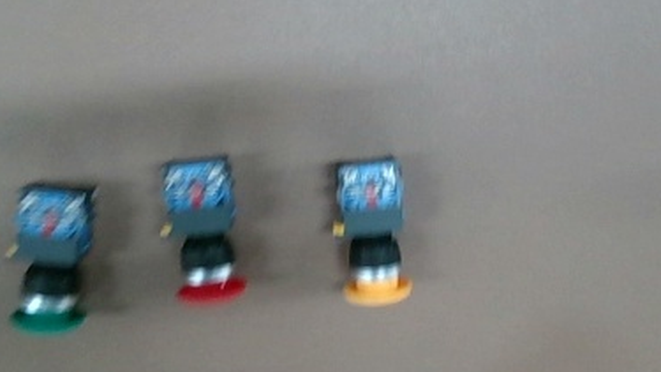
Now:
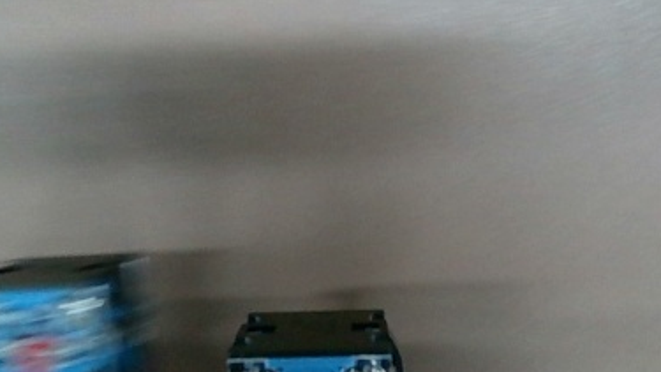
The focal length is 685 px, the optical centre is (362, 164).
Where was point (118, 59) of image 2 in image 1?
[220, 65]
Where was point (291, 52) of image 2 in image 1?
[298, 60]
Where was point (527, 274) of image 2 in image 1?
[406, 156]
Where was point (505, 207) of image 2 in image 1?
[395, 126]
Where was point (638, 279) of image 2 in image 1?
[455, 156]
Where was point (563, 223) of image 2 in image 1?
[420, 132]
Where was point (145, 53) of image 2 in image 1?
[232, 63]
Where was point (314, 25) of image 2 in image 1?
[308, 48]
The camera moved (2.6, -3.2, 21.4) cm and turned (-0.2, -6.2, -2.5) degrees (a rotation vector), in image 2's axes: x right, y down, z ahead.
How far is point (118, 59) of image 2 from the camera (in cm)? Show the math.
Same point in image 1: (220, 65)
Lens distortion: small
With the camera's turn undone = (220, 65) rotated by (0.2, 6.2, 2.5) degrees = (300, 60)
Shift in x = 300 - 118 = 182 px
Pixels from centre = 300 - 362 = -62 px
Depth = (focal length · move right - pixels from centre · move ahead) / shift = (685 · 2.6 - (-62) · 21.4) / 182 = (1781 - (-1326.8)) / 182 = 3107.8 / 182 = 17.1 cm
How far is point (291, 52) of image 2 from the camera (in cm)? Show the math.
Same point in image 1: (298, 60)
Lens distortion: small
With the camera's turn undone = (298, 60) rotated by (0.2, 6.2, 2.5) degrees = (377, 57)
Shift in x = 377 - 291 = 86 px
Pixels from centre = 377 - 362 = 15 px
Depth = (focal length · move right - pixels from centre · move ahead) / shift = (685 · 2.6 - 15 · 21.4) / 86 = (1781 - 321) / 86 = 1460 / 86 = 17.0 cm
